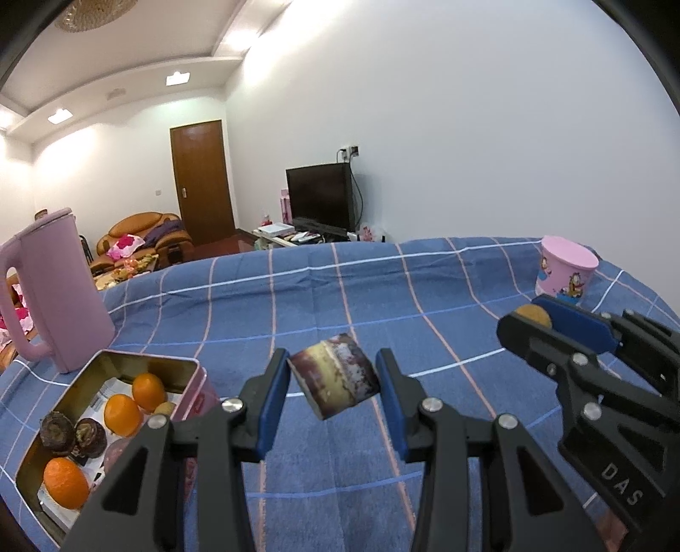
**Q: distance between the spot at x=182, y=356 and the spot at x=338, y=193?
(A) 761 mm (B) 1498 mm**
B

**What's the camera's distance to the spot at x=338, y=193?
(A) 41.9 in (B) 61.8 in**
B

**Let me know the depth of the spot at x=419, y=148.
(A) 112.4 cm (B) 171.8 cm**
A

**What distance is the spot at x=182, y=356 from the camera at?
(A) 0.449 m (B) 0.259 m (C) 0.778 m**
B

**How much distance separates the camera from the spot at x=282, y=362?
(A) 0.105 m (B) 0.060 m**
A

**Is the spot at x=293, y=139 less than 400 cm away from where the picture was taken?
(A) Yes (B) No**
A

